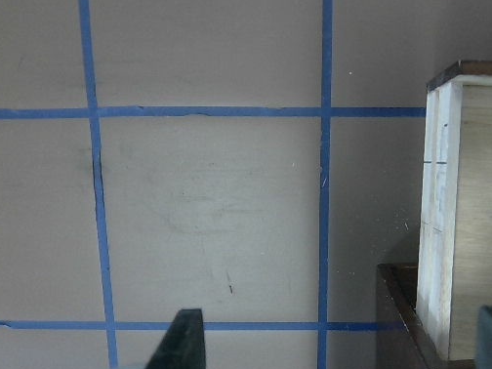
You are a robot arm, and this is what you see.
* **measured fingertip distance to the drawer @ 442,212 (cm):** 18.9
